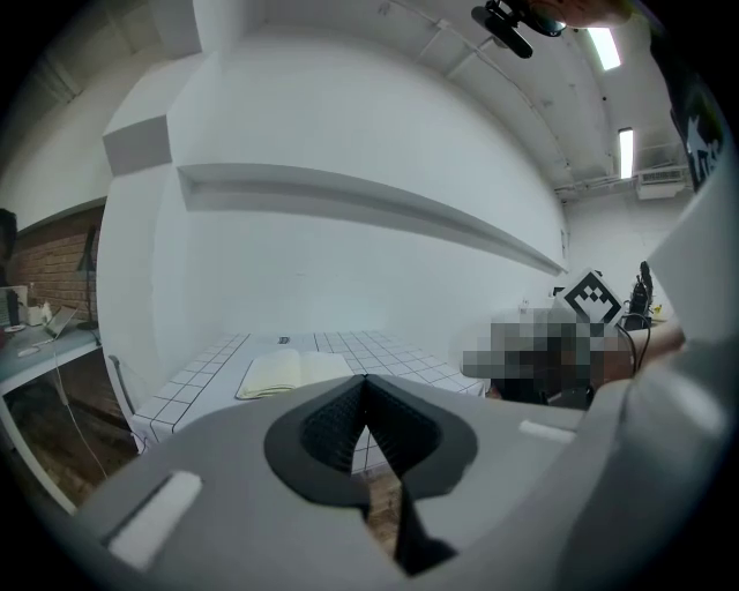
(1) Estimate the camera's range to the surface at [396, 231]. Give it in inches. Number only.
Solution: 36.9
(2) the surface at [340, 357] vs the surface at [401, 410], which is further away
Solution: surface at [340, 357]
(3) Need the closer of the surface at [352, 164] and the surface at [418, 398] to the camera.
Solution: surface at [418, 398]
(4) The surface at [400, 409] and the surface at [492, 274]: which of them is farther from the lens?
Solution: surface at [492, 274]
(5) Roughly how far is the surface at [400, 409] from the surface at [418, 398] in the actual scene? Give it in inches. Number only.
Solution: 0.4
